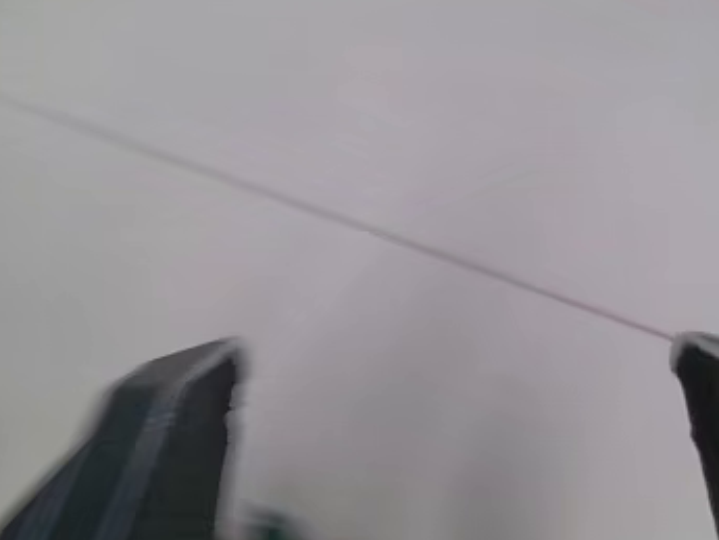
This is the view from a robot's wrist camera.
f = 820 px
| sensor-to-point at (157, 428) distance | 7.4 centimetres |
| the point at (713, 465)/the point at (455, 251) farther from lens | the point at (455, 251) |
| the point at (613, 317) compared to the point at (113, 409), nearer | the point at (113, 409) |
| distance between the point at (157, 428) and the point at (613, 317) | 22.0 centimetres |
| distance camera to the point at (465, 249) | 29.7 centimetres |
